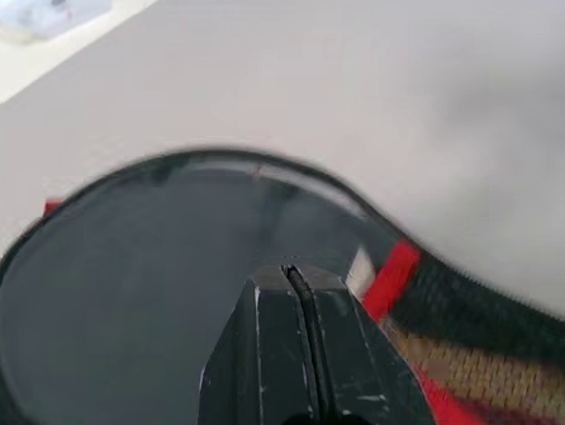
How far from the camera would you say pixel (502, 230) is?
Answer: 22.3 centimetres
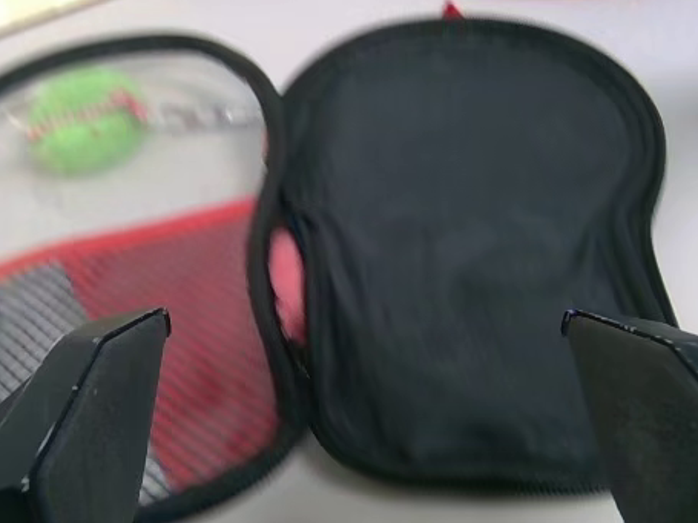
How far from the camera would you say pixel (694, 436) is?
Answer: 7.2 centimetres
